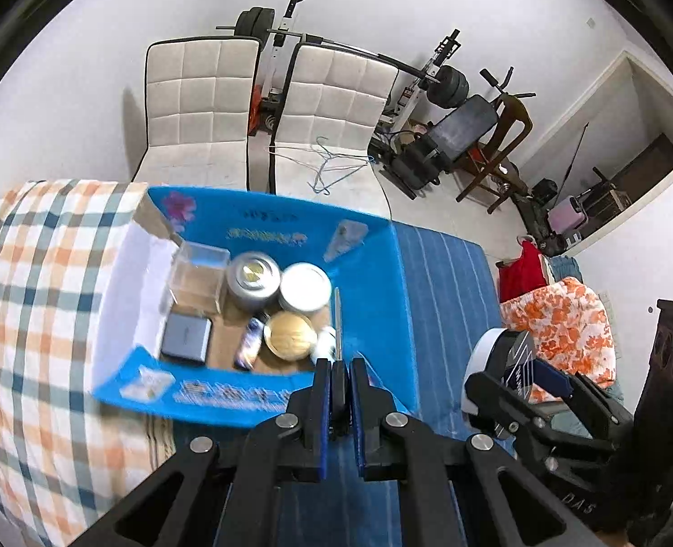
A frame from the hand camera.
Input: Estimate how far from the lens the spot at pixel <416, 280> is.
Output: I'd say 47.9 cm.
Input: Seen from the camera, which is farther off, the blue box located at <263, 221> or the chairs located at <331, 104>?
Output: I think the chairs.
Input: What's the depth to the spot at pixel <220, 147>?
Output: The camera is 88.1 cm from the spot at pixel <220, 147>.
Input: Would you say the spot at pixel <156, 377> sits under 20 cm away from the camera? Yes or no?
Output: No
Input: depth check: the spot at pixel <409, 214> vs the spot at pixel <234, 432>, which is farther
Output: That would be the spot at pixel <409, 214>.
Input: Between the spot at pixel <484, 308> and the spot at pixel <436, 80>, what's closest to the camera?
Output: The nearer one is the spot at pixel <484, 308>.
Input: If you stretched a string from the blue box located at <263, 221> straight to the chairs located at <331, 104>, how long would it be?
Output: approx 79.2 cm
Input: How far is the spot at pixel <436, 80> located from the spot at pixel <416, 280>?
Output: Approximately 165.8 cm.
